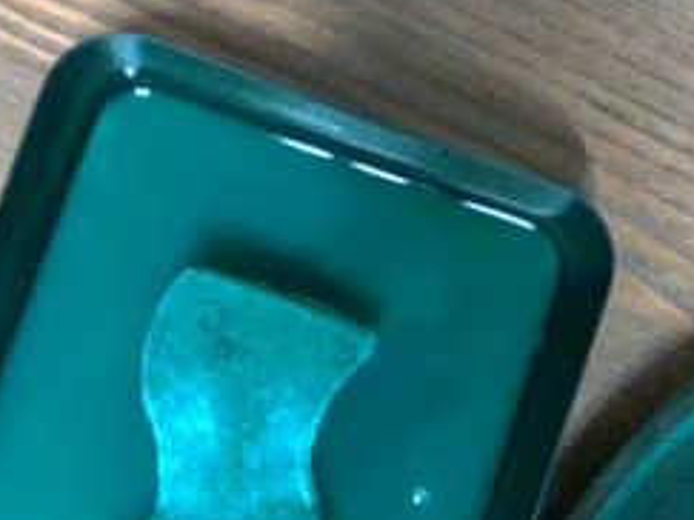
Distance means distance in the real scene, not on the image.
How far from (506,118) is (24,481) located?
0.687ft

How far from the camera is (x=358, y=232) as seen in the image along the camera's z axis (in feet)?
1.075

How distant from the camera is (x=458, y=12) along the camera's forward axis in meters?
0.339

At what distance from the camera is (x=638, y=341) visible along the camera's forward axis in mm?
332

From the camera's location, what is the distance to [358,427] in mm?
323

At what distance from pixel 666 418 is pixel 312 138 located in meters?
0.160

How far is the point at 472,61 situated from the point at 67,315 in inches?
6.64

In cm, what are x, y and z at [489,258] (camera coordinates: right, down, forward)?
(5.1, 0.0, 32.9)

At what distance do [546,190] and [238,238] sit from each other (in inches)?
4.22

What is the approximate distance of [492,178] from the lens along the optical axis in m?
0.303

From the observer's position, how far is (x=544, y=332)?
32.7 centimetres

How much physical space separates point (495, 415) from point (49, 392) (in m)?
0.153

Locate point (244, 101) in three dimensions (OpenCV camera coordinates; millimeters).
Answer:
(-34, -53, 314)

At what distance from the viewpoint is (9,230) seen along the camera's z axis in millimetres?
299

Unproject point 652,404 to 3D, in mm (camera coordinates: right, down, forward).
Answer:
(112, 53, 330)

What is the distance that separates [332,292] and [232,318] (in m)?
0.043

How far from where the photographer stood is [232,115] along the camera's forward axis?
32.7cm

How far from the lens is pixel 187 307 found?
0.979ft
